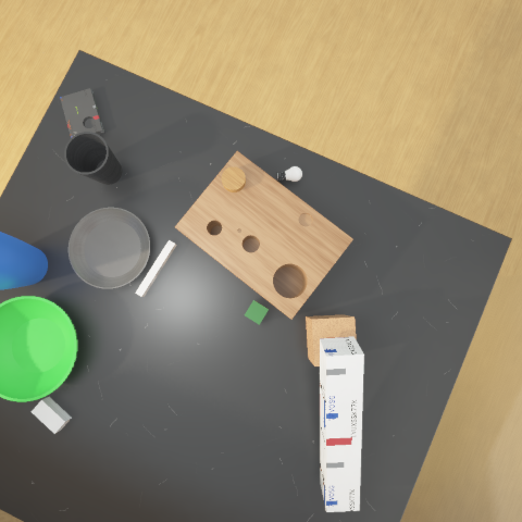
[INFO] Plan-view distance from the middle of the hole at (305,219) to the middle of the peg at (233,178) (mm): 121
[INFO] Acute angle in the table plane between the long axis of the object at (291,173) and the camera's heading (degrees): 82
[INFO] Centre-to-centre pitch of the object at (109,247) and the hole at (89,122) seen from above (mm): 216
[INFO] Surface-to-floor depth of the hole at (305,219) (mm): 5
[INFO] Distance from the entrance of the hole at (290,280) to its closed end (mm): 56
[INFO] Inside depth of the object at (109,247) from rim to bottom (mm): 14
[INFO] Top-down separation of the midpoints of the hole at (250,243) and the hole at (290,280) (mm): 79
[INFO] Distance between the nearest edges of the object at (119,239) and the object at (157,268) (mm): 9
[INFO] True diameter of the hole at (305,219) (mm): 21
